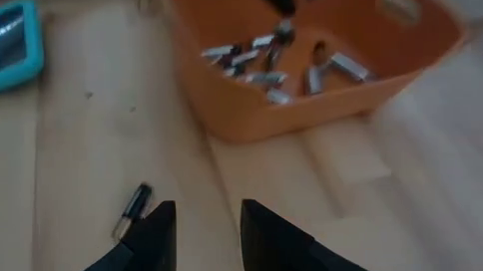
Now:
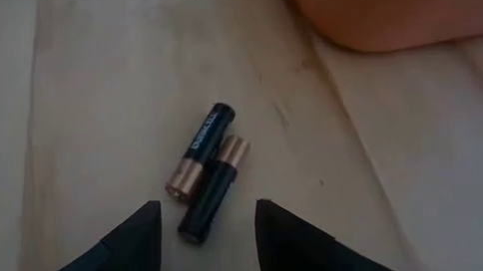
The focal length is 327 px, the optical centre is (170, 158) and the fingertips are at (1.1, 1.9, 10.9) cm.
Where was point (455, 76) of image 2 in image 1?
[293, 157]
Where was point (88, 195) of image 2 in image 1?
[67, 242]
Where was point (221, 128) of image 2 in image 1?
[142, 199]
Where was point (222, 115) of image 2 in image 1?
[143, 191]
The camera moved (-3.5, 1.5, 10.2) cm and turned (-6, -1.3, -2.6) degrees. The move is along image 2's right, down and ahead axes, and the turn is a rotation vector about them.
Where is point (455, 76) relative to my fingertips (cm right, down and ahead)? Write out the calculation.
Match in image 1: (293, 157)
Lens distortion: small
Corrected for the turn = (293, 157) rotated by (6, 1.3, 2.6) degrees = (303, 128)
Shift in x = 303 − 455 = -152 px
Pixels from centre = 303 − 170 = 133 px
Depth = (focal length × move right − pixels from centre × move ahead) ÷ shift = (327 × (-3.5) − 133 × 10.2) ÷ (-152) = (-1144.5 − 1356.6) ÷ (-152) = -2501.1 ÷ (-152) = 16.5 cm
Right of the camera ≈ 14.6 cm
Down from the camera ≈ -4.2 cm
From the fingertips = (right, down, depth) − fingertips = (14.6, -4.2, 16.5) − (1.1, 1.9, 10.9) = (13.5, -6.1, 5.6) cm
Is that point where the fingertips would close? no
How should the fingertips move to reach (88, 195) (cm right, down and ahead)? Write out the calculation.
Match in image 1: (67, 242)
Lens distortion: small
Corrected for the turn = (67, 242) rotated by (6, 1.3, 2.6) degrees = (74, 201)
Shift in x = 74 − 88 = -14 px
Pixels from centre = 74 − 170 = -96 px
Depth = (focal length × move right − pixels from centre × move ahead) ÷ shift = (327 × (-3.5) − (-96) × 10.2) ÷ (-14) = (-1144.5 − (-979.2)) ÷ (-14) = -165.3 ÷ (-14) = 11.8 cm
Right of the camera = (x − centre x) × depth ÷ focal length = (88 − 170) × 11.8 ÷ 327 = -3.0 cm
Down from the camera = (y − centre y) × depth ÷ focal length = (195 − 158) × 11.8 ÷ 327 = 1.3 cm
From the fingertips = (right, down, depth) − fingertips = (-3.0, 1.3, 11.8) − (1.1, 1.9, 10.9) = (-4.1, -0.6, 0.9) cm
Is that point where the fingertips would close? maybe
